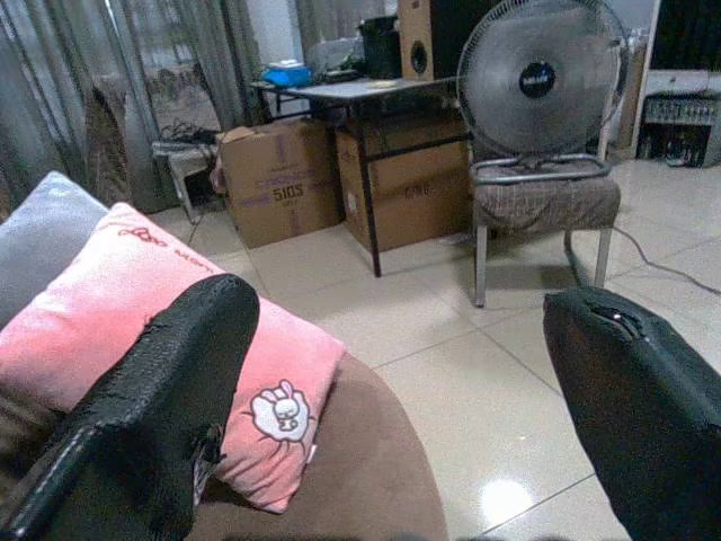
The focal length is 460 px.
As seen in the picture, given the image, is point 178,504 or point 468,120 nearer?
point 178,504

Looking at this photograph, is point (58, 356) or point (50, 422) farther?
point (50, 422)

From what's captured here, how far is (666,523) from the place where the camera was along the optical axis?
0.219ft

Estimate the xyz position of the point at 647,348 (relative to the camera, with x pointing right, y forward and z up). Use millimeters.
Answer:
(43, 70, -12)

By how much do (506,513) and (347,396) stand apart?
47.6 cm

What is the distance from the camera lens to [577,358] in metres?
0.086

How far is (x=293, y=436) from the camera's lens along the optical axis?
1.839 ft

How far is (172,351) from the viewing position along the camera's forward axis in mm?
69

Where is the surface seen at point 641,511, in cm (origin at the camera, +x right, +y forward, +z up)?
(4.4, 7.1, -3.7)

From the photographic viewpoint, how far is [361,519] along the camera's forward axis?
53.2 cm

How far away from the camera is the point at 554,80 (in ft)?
4.203

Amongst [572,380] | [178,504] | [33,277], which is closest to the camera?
[178,504]

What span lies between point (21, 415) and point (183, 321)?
70.5 cm

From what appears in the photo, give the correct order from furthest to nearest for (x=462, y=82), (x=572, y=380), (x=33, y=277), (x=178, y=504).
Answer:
(x=462, y=82) → (x=33, y=277) → (x=572, y=380) → (x=178, y=504)

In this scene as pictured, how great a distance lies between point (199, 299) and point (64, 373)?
1.609 ft

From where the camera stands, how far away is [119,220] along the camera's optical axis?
2.003 feet

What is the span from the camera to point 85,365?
1.577 feet

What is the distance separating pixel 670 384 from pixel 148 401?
7.2 cm

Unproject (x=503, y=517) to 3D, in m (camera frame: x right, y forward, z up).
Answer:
(0.283, 0.920, -0.494)

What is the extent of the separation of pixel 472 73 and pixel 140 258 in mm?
1155

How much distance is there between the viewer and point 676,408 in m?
0.062

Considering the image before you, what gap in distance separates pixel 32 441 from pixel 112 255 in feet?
0.923

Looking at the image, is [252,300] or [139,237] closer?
[252,300]
